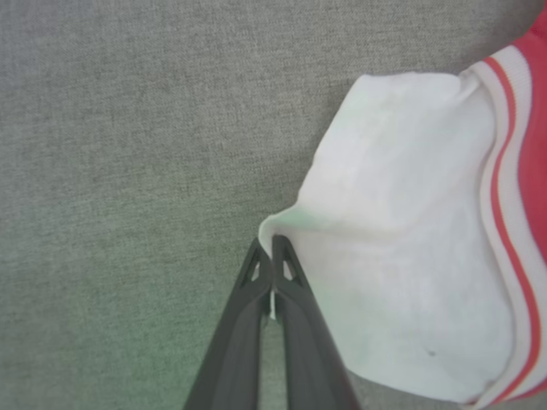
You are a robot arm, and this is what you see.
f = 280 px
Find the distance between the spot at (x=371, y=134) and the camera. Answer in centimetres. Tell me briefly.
10.4 centimeters.
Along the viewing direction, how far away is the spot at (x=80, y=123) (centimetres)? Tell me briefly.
11.1 centimeters.
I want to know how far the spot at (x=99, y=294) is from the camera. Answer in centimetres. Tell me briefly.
Somewhere near 10.9 centimeters.
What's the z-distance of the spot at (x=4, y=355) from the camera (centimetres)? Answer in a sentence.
It's roughly 10.9 centimeters from the lens.
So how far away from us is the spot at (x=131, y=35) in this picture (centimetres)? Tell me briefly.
Around 11.4 centimeters.
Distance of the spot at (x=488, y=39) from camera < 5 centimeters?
no
